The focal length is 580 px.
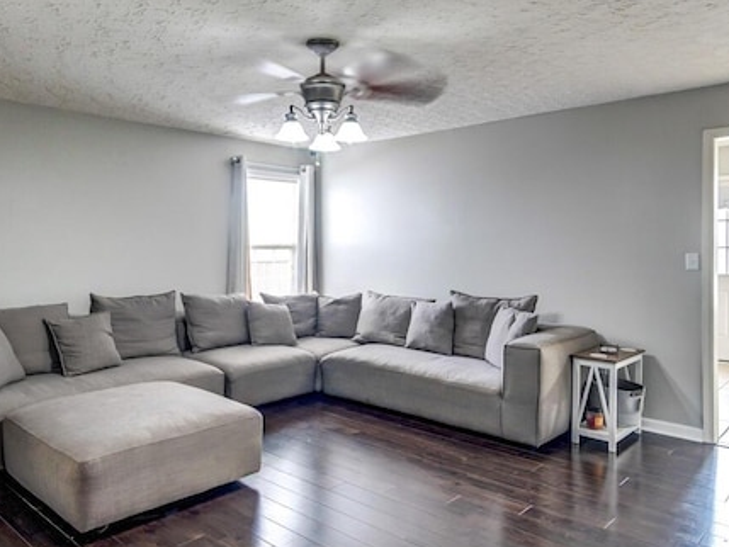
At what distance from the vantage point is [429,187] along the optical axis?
5.66 m

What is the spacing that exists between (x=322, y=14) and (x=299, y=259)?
3974mm

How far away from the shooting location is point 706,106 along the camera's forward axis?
412 centimetres

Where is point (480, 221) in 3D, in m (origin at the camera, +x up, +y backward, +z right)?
(0.48, -5.33, 1.03)

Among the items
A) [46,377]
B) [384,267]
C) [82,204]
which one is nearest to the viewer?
[46,377]

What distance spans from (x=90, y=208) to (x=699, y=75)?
15.0 ft

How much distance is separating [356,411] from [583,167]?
2.68 m

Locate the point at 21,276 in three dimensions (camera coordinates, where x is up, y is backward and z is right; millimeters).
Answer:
(-20, -4270, -2641)

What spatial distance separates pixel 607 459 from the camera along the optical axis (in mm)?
3931

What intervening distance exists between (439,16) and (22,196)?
342 cm

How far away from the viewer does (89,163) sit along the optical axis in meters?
4.64

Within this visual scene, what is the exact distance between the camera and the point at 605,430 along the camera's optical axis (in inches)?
165

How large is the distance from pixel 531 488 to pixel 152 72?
11.1 feet

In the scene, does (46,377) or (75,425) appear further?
(46,377)

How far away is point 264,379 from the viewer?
470cm

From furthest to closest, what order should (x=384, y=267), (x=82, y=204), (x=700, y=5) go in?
1. (x=384, y=267)
2. (x=82, y=204)
3. (x=700, y=5)

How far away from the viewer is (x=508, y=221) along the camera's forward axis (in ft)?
16.9

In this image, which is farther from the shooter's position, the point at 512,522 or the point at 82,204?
the point at 82,204

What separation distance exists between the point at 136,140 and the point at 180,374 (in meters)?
2.18

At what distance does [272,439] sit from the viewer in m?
4.14

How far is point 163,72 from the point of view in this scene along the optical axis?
11.5 ft

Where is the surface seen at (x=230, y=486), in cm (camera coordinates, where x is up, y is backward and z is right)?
(-121, -333, -77)

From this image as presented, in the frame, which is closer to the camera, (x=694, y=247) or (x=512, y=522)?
(x=512, y=522)
